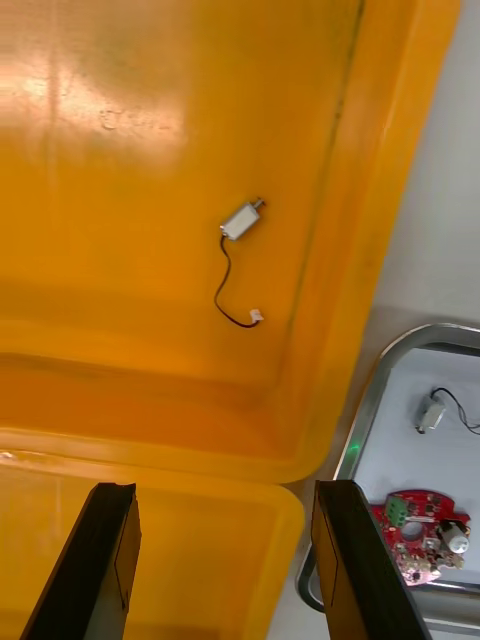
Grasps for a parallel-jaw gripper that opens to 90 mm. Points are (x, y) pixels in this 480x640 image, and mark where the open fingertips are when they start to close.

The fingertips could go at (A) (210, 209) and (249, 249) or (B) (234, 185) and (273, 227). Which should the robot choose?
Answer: A

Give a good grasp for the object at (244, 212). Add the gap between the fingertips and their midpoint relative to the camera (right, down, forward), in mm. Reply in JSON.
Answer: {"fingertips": [[218, 205], [264, 227]], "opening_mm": 29, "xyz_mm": [7, -54, 227]}

